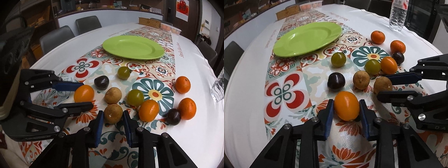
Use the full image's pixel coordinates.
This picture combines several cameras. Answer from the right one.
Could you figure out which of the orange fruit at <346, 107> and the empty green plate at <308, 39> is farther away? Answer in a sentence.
The empty green plate is farther.
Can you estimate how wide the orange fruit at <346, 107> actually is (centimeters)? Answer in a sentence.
It's about 3.0 centimeters across.
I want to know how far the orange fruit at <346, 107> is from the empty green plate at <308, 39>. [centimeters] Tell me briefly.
Straight line: 24.0 centimeters.
